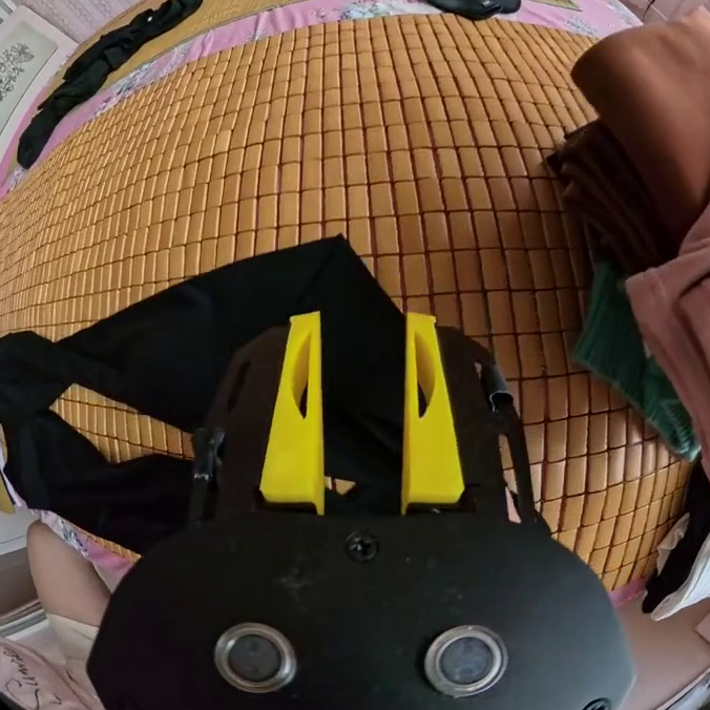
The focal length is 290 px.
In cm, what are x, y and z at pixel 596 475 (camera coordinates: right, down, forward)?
(21.3, 11.7, 20.0)

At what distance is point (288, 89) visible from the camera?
25.9cm

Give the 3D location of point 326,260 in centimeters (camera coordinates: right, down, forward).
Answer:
(-2.5, -7.9, 23.8)

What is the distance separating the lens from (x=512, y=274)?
0.713 feet

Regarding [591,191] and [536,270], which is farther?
[536,270]

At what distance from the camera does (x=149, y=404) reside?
0.272 m

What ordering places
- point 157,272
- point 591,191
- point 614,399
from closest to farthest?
point 591,191 → point 614,399 → point 157,272

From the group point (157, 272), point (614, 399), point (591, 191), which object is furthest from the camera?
point (157, 272)

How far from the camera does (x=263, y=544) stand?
0.048 m

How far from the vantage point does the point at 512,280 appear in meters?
0.218

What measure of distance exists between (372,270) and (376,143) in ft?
0.447

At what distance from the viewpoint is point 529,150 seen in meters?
0.211

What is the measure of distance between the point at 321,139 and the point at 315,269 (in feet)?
0.493

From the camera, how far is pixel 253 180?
0.841 ft

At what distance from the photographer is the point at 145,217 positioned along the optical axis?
28.3cm

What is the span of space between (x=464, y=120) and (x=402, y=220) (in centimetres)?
14.2

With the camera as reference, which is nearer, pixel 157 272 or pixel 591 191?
pixel 591 191

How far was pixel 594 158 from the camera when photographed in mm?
111

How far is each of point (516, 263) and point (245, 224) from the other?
0.255 m

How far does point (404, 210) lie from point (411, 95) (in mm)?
152

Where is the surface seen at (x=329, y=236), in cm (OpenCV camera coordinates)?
(-2.4, -10.3, 24.3)

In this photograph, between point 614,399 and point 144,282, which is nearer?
point 614,399

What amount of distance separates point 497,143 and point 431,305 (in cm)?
18.3
